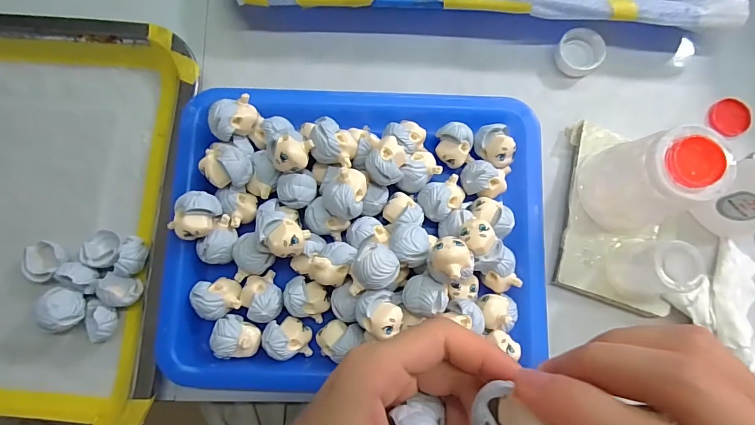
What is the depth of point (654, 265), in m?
0.22
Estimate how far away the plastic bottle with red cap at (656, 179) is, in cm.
22.9
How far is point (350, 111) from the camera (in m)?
0.21
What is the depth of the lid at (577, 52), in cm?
27.5
